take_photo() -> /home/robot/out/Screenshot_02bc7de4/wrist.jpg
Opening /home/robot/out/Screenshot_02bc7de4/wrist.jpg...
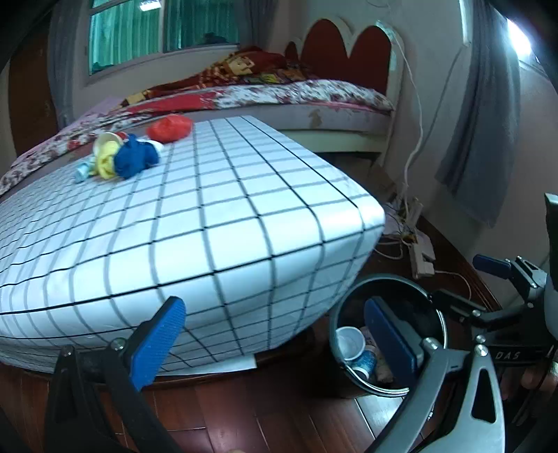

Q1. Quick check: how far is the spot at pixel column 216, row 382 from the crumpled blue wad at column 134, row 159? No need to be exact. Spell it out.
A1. four hundred ninety-seven millimetres

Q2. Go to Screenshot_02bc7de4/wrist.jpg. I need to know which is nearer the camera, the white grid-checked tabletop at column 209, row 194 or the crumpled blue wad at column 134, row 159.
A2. the white grid-checked tabletop

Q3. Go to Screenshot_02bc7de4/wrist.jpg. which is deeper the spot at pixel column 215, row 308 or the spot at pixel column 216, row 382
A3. the spot at pixel column 216, row 382

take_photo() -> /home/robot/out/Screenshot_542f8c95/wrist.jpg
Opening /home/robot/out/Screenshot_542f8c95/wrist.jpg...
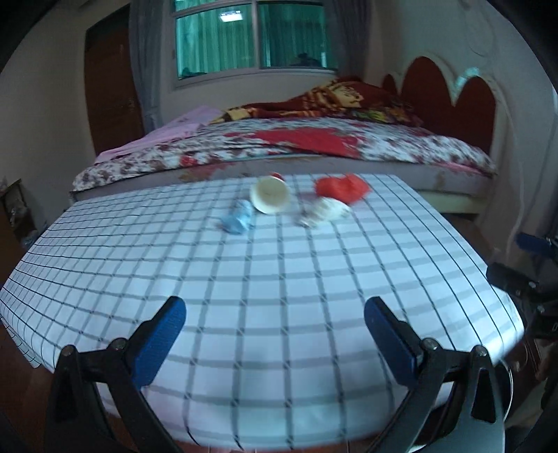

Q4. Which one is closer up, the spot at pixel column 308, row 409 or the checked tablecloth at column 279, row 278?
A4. the spot at pixel column 308, row 409

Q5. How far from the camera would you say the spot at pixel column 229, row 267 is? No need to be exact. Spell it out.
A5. two hundred eighty-four millimetres

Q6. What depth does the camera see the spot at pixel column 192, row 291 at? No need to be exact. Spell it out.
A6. two hundred fifty-one millimetres

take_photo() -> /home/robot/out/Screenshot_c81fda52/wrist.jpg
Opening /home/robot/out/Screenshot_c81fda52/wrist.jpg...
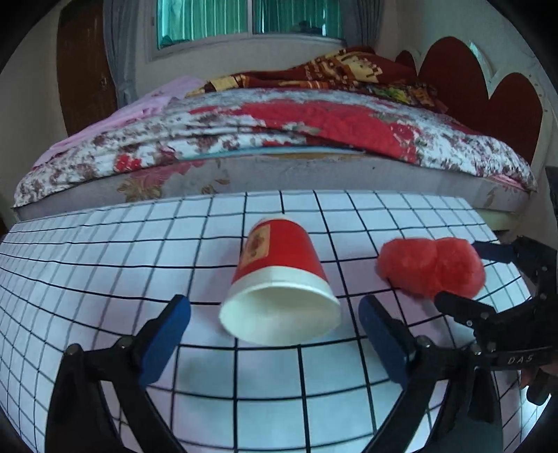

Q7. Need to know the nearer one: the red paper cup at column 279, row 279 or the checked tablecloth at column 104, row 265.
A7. the red paper cup

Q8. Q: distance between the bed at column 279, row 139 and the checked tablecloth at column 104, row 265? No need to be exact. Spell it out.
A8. two hundred ninety-five millimetres

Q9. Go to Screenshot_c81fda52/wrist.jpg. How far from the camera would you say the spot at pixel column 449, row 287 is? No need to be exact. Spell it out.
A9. one hundred fifteen millimetres

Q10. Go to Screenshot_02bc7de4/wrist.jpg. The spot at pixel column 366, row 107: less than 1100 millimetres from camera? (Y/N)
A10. Y

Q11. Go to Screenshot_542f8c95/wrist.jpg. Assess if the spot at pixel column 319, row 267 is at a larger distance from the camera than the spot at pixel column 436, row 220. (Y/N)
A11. N

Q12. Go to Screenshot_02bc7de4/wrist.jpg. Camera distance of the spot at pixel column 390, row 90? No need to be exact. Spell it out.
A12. seven hundred fifteen millimetres

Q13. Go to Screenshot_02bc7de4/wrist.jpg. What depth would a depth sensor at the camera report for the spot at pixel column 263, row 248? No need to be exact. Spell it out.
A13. one hundred sixty-three millimetres

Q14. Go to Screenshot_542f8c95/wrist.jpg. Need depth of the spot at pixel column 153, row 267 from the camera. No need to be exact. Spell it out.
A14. two hundred eighty-seven millimetres

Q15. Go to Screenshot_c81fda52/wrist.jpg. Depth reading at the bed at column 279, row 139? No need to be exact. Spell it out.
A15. two hundred ninety-nine millimetres

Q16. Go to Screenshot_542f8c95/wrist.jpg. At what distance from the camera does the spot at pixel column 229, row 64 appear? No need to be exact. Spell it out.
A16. one thousand five hundred fourteen millimetres

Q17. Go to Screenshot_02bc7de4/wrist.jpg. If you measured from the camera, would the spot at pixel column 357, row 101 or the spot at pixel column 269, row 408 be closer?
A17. the spot at pixel column 269, row 408

